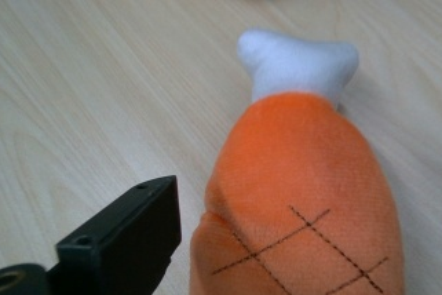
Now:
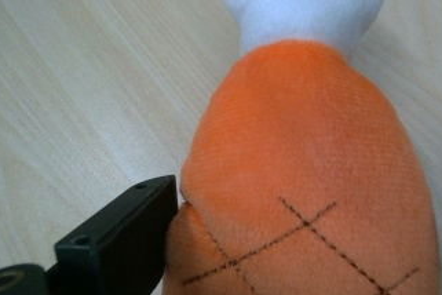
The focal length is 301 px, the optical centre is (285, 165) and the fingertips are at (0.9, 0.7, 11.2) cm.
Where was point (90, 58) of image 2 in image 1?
[122, 103]
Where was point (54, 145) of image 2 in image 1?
[92, 174]
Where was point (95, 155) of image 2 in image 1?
[126, 182]
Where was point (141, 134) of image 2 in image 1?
[163, 163]
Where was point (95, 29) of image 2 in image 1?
[127, 80]
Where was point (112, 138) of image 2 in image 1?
[139, 167]
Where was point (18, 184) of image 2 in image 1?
[64, 207]
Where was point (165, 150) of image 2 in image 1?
[183, 176]
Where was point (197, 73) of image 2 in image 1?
[209, 114]
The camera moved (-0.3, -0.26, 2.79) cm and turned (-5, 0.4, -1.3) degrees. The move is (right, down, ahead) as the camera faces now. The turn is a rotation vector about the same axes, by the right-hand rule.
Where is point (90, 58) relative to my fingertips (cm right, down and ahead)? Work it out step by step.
Same point in image 1: (122, 103)
Lens distortion: small
With the camera's turn undone = (122, 103) rotated by (5, -0.4, 1.3) degrees = (117, 71)
Disparity in x = 117 - 90 = 27 px
Pixels from centre = 117 - 285 = -168 px
Depth = (focal length * move right - pixels from centre * move ahead) / disparity = (301 * (-0.3) - (-168) * 2.79) / 27 = (-90.3 - (-468.72)) / 27 = 378.42 / 27 = 14.0 cm
Right of the camera = (x - centre x) * depth / focal length = (90 - 285) * 14.0 / 301 = -9.1 cm
Down from the camera = (y - centre y) * depth / focal length = (58 - 165) * 14.0 / 301 = -5.0 cm
Offset = (right, down, depth) - fingertips = (-9.1, -5.0, 14.0) - (0.9, 0.7, 11.2) = (-10.0, -5.7, 2.8) cm
Would the fingertips close on that exact spot? no
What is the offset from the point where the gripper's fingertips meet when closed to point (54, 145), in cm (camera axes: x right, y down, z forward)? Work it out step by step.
Same point in image 1: (92, 174)
Lens distortion: small
With the camera's turn undone = (92, 174) rotated by (5, -0.4, 1.3) degrees = (89, 143)
Disparity in x = 89 - 54 = 35 px
Pixels from centre = 89 - 285 = -196 px
Depth = (focal length * move right - pixels from centre * move ahead) / disparity = (301 * (-0.3) - (-196) * 2.79) / 35 = (-90.3 - (-546.84)) / 35 = 456.54 / 35 = 13.0 cm
Right of the camera = (x - centre x) * depth / focal length = (54 - 285) * 13.0 / 301 = -10.0 cm
Down from the camera = (y - centre y) * depth / focal length = (145 - 165) * 13.0 / 301 = -0.9 cm
Offset = (right, down, depth) - fingertips = (-10.0, -0.9, 13.0) - (0.9, 0.7, 11.2) = (-10.9, -1.6, 1.8) cm
Would the fingertips close on that exact spot? no
